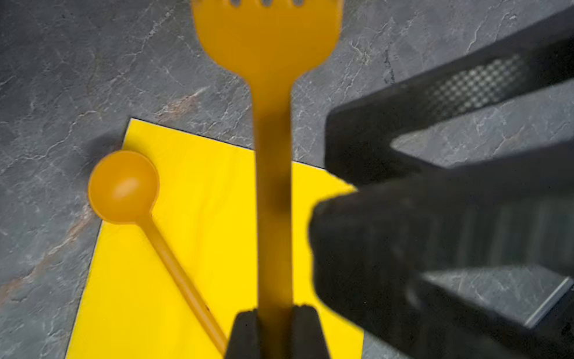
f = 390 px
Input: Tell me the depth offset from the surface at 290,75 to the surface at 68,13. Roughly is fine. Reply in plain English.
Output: By about 15 cm.
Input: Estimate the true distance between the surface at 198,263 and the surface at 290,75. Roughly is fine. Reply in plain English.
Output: I get 21 cm.
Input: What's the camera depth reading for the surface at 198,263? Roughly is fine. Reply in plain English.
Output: Close to 27 cm.
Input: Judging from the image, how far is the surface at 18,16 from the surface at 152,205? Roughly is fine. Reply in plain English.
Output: Just about 14 cm.
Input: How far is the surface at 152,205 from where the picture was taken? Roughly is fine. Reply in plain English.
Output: Around 25 cm.
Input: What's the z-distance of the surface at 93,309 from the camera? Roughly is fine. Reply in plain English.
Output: That's 25 cm.
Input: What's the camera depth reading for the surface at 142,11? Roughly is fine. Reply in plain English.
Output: Maybe 25 cm.
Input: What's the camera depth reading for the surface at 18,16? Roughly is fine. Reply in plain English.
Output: Looks like 22 cm.
